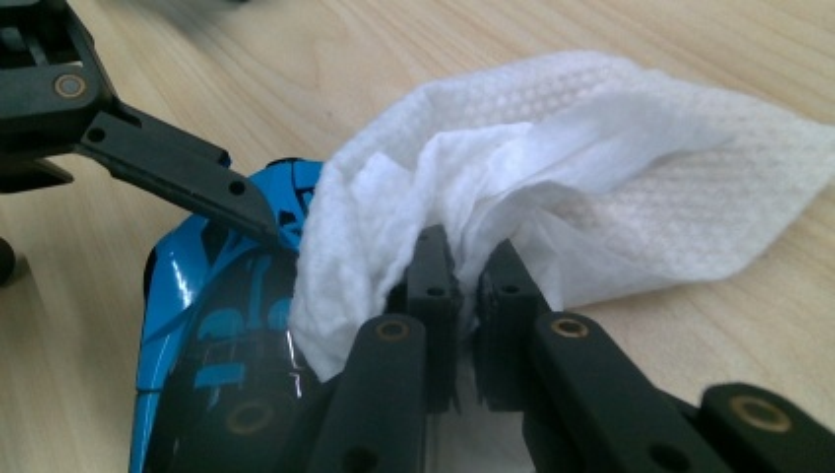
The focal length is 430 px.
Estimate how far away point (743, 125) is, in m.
0.09
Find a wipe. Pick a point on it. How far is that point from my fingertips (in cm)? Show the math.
Where the fingertips would meet: at (450, 260), depth ≈ 11.2 cm
Wipe: at (639, 172), depth ≈ 9.0 cm
Ahead = object depth − fingertip depth = 9.0 − 11.2 = -2.2 cm
Right of the fingertips ≈ 3.8 cm
Down from the fingertips ≈ -2.0 cm
Straight-line distance = √(ahead² + right² + down²) = √((-2.2)² + 3.8² + (-2.0)²) = 4.8 cm
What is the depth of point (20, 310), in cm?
15.7
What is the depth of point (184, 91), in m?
0.17
